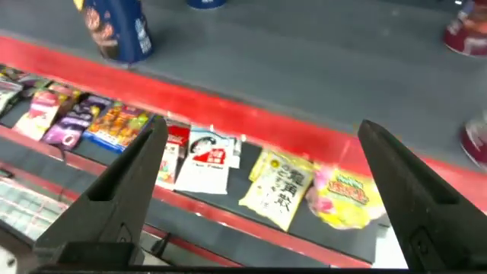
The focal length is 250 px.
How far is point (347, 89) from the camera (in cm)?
29.0
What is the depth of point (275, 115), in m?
0.267
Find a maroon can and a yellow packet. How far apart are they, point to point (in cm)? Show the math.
Maroon can: pixel (466, 33), depth ~ 31.7 cm
Yellow packet: pixel (281, 174), depth ~ 67.6 cm
Difference in the image plane ~ 29.4 cm
Depth difference = 67.6 - 31.7 = 35.9 cm
Total distance = sqrt(difference in the image plane**2 + depth difference**2) = sqrt(29.4**2 + 35.9**2) = 46.4 cm
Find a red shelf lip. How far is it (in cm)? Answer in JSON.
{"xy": [48, 186], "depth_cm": 115.8}
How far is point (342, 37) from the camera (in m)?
0.352
